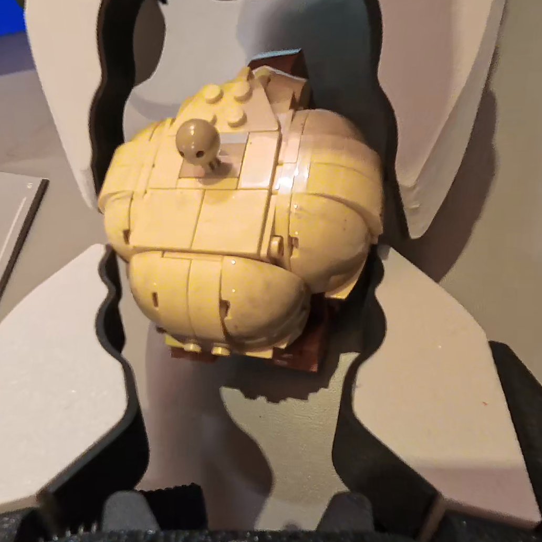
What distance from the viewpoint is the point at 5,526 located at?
2.12 inches

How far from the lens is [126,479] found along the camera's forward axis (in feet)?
0.235

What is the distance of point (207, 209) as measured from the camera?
99 millimetres

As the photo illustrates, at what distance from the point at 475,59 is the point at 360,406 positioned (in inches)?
2.94

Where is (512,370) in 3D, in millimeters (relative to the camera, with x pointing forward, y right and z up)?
(83, 45, -19)

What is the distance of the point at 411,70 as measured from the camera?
95mm

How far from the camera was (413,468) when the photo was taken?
64 millimetres

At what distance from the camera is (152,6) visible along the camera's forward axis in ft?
0.443

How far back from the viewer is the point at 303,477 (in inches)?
5.32

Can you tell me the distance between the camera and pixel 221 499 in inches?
5.43

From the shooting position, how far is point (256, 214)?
9.6cm

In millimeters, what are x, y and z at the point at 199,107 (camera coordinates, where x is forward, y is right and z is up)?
(113, -20, 43)

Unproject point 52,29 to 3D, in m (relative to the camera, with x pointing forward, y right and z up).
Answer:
(0.106, -0.056, 0.062)
